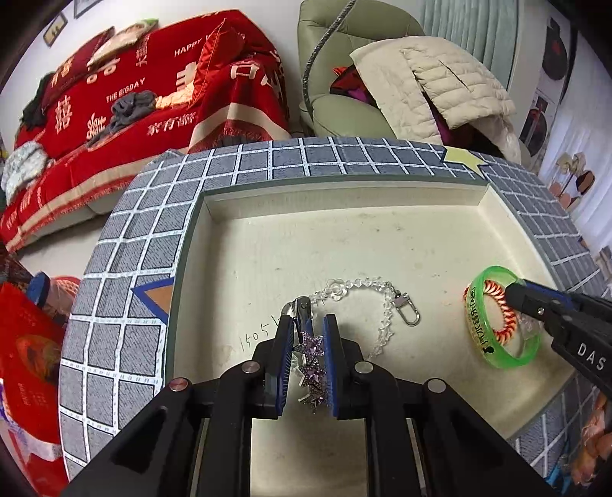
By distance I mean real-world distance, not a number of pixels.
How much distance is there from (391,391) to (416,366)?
0.235 feet

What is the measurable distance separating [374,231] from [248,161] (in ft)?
0.556

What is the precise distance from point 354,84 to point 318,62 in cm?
26.9

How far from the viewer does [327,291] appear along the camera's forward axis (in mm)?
152

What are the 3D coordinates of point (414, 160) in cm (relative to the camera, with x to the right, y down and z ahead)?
(13.7, -13.2, 26.6)

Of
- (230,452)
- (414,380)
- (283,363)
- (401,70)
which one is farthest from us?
(401,70)

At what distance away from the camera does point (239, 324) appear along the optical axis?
0.138 m

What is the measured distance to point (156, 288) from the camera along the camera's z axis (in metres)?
0.153

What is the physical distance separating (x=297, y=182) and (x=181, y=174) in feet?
0.549

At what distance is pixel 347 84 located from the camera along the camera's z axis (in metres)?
0.649

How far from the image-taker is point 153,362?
0.121 metres

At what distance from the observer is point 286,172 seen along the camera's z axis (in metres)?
0.240

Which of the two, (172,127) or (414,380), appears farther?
(172,127)

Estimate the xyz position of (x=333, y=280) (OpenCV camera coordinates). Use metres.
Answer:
(0.017, 0.012, 0.157)

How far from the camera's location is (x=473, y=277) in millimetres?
160

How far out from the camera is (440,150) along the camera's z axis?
0.292 metres

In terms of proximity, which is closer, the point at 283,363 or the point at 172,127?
the point at 283,363

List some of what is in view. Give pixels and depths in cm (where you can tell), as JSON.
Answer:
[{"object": "clear bead chain", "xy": [337, 290]}, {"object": "beige jacket", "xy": [429, 75], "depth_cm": 39.1}, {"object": "cream tray", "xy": [344, 237], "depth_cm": 18.1}, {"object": "red-covered sofa", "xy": [153, 95], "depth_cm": 79.4}, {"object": "green bangle", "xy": [496, 343]}, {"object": "purple star hair clip", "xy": [313, 355], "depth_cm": 11.8}]
